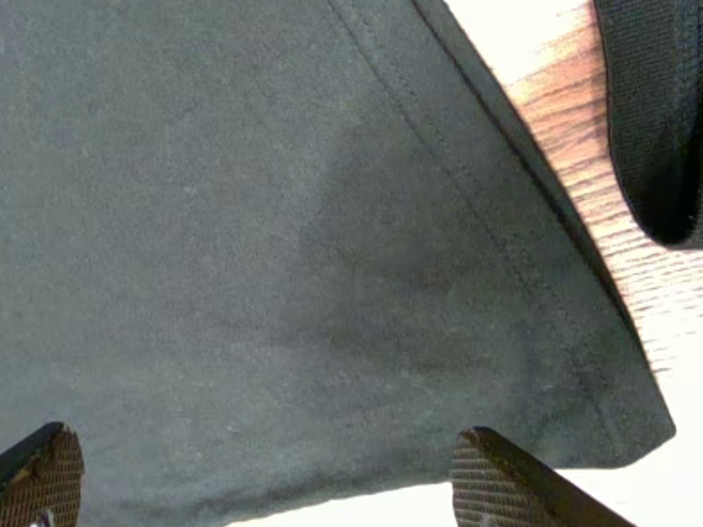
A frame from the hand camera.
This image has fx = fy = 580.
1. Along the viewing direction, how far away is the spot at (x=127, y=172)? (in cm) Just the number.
19.7
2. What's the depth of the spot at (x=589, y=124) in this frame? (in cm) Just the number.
16.3
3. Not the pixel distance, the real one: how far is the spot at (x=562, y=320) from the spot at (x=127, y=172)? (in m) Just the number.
0.152
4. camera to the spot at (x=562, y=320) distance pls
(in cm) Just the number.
19.0
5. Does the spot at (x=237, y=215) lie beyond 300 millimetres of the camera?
no
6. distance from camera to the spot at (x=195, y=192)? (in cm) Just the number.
19.5
